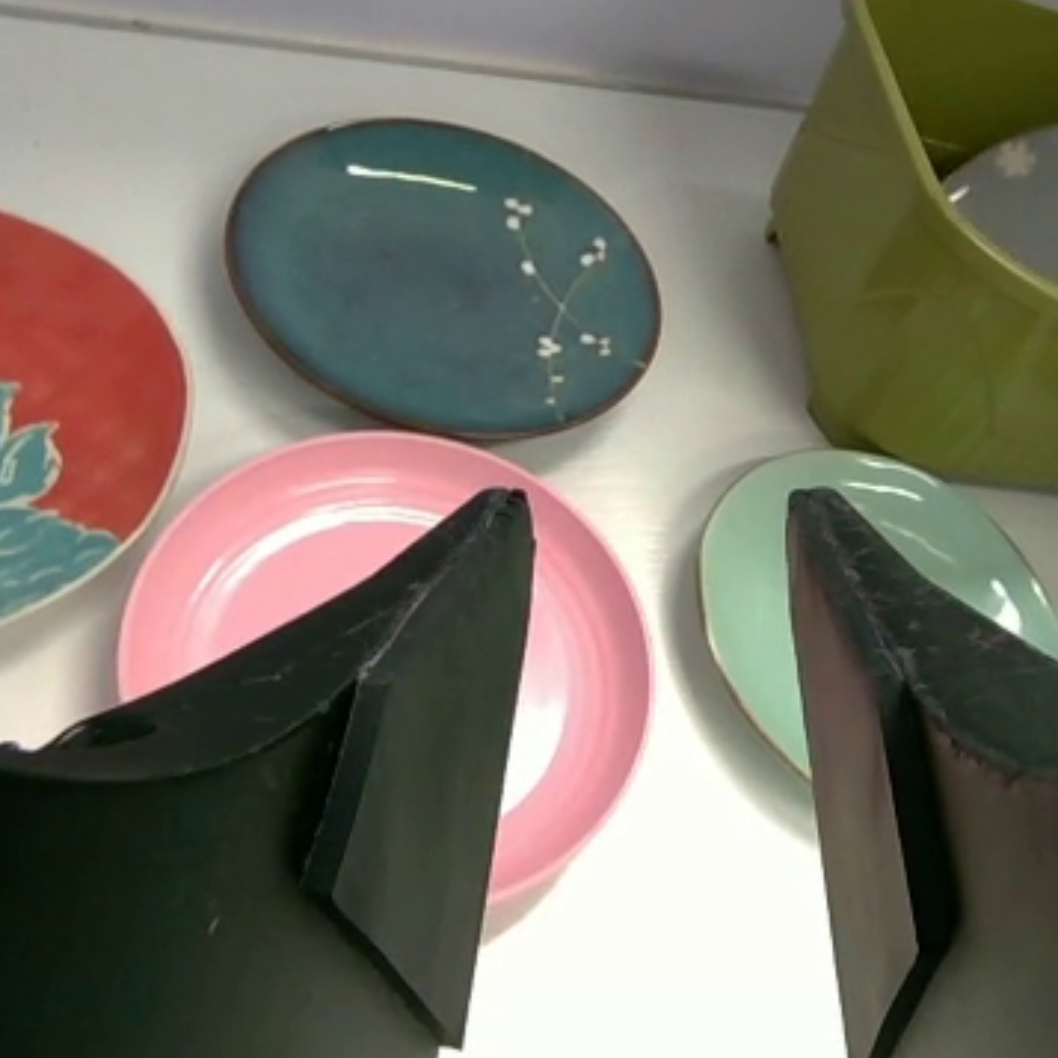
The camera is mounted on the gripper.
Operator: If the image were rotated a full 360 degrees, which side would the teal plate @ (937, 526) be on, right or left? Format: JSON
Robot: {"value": "right"}
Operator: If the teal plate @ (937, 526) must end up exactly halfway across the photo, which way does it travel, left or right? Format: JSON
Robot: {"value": "left"}
